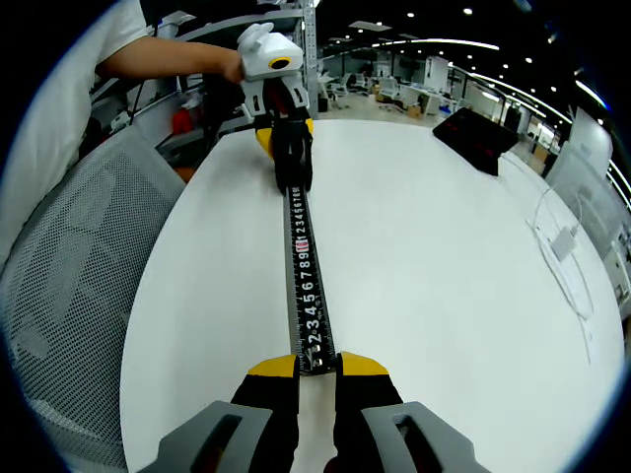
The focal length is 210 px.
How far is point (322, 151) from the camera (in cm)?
32.8
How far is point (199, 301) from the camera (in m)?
0.152
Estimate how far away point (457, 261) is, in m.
0.175
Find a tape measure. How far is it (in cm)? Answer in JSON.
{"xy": [310, 325], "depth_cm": 13.1}
